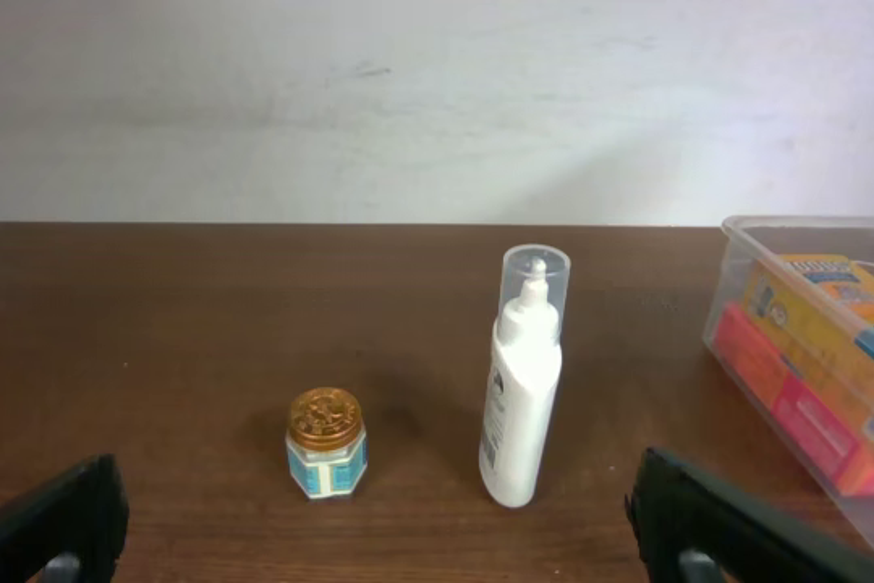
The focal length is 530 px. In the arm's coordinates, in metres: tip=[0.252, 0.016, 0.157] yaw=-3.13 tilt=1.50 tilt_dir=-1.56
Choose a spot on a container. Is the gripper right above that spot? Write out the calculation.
Container: pixel (800, 337)
Going straight down, the gripper lands: below the picture
Error right in the picture ≈ 0.251 m
Error up in the picture ≈ 0.195 m
Picture right, in the arm's axes = (cos(yaw), sin(yaw)) = (cos(-3.13), sin(-3.13)) = (-1.000, -0.012)
Picture up, in the arm's axes = (-sin(yaw), cos(yaw)) = (0.012, -1.000)
Move = error right × picture right + error up × picture up = 0.251 × (-1.000, -0.012) + 0.195 × (0.012, -1.000) = (-0.249, -0.198) m
New position = tip + move = (0.252, 0.016) + (-0.249, -0.198) = (0.003, -0.182) m
Length of the move = √((-0.249)² + (-0.198)²) = 0.318 m
Lined up (within 0.02 m)? 0.318 ≥ 0.02, so no
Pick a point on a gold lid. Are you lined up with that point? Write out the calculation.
Gold lid: pixel (326, 421)
Going straight down, the gripper lands: below the picture
Error right in the picture ≈ -0.030 m
Error up in the picture ≈ 0.138 m
Picture right, in the arm's axes = (cos(yaw), sin(yaw)) = (cos(-3.13), sin(-3.13)) = (-1.000, -0.012)
Picture up, in the arm's axes = (-sin(yaw), cos(yaw)) = (0.012, -1.000)
Move = error right × picture right + error up × picture up = -0.030 × (-1.000, -0.012) + 0.138 × (0.012, -1.000) = (0.032, -0.138) m
New position = tip + move = (0.252, 0.016) + (0.032, -0.138) = (0.284, -0.122) m
Length of the move = √(0.032² + (-0.138)²) = 0.142 m
Lined up (within 0.02 m)? 0.142 ≥ 0.02, so no
